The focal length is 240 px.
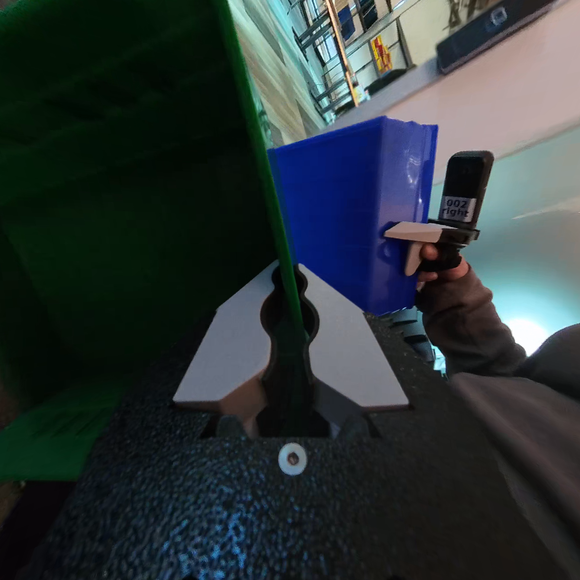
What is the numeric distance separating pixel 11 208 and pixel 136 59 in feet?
0.638

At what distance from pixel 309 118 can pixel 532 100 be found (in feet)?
14.097

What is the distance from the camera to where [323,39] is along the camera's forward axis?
16.158 ft

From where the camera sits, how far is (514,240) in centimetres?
243.7

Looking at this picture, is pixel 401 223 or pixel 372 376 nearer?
pixel 372 376

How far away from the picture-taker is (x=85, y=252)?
8.42 inches

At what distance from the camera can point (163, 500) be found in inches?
1.73

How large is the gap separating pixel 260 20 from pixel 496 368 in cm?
450.2

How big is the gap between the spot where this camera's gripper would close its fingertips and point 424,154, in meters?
0.228

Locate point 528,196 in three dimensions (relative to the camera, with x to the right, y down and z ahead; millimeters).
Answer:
(2010, -791, 2051)

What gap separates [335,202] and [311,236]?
4.8 cm

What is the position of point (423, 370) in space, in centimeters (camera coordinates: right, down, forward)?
(4.0, 2.4, 7.3)

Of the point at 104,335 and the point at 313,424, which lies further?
the point at 104,335

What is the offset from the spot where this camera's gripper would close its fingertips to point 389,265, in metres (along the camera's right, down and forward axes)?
(0.110, -0.012, 0.117)

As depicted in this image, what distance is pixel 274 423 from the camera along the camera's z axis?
6.05 inches

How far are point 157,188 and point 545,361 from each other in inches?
16.96

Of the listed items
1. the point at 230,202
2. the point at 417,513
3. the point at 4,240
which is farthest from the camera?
the point at 4,240

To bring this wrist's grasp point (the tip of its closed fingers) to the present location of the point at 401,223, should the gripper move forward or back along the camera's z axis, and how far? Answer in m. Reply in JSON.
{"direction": "forward", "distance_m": 0.099}

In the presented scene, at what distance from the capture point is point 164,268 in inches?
8.28

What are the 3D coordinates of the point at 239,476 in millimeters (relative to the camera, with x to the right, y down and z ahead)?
(-10, 36, 47)

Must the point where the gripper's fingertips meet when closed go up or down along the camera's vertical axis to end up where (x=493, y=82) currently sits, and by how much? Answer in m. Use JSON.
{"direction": "up", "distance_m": 0.340}

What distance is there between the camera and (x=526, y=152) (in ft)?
1.457

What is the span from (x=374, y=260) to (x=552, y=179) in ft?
8.965

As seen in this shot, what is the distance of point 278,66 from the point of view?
3.209 metres

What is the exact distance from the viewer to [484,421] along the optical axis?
0.810 feet

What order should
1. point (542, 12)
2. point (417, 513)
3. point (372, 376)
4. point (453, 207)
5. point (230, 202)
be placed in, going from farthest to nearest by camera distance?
point (542, 12) > point (453, 207) > point (230, 202) > point (372, 376) > point (417, 513)
